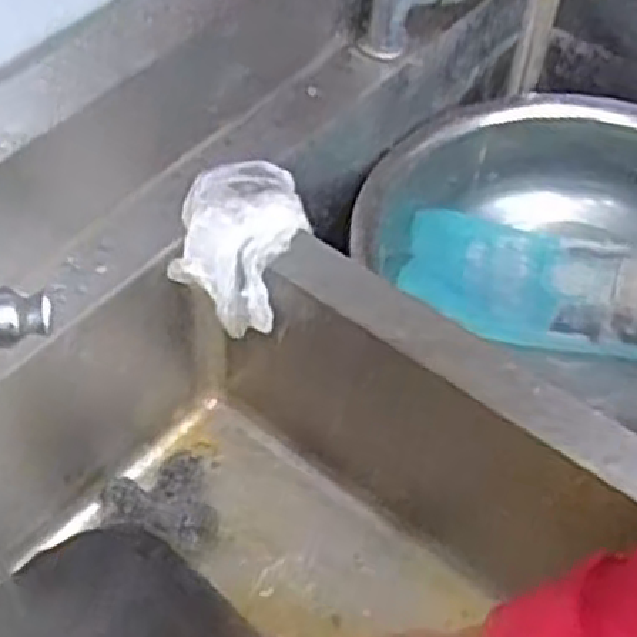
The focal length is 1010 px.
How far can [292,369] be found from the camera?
0.952 m

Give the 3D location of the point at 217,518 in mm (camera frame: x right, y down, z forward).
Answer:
(-101, 198, 980)

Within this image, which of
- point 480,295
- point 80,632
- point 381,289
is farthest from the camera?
point 480,295

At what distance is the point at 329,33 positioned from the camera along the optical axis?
102.9 centimetres

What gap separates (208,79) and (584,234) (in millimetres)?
464

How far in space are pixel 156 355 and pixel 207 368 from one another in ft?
0.225

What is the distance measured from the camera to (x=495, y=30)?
119.9 cm

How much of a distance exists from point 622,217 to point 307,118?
385 mm

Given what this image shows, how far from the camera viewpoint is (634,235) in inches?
44.84

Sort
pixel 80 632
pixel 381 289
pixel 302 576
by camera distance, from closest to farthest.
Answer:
pixel 80 632 < pixel 381 289 < pixel 302 576

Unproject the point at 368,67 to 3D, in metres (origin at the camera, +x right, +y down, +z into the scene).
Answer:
(0.050, -0.253, 1.076)

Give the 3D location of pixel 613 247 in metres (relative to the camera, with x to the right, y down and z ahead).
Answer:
(0.316, -0.074, 1.116)

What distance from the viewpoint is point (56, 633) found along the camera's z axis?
0.574 m

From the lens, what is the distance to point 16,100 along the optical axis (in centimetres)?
75.5

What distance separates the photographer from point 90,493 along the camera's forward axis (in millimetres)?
989

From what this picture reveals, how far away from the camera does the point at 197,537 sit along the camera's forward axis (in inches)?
37.61

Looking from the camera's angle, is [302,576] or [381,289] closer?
[381,289]

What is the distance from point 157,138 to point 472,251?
0.387 m

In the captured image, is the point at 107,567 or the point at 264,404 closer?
the point at 107,567

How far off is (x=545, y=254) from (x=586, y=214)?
0.094 m

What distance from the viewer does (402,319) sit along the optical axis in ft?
2.747

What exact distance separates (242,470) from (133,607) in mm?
425
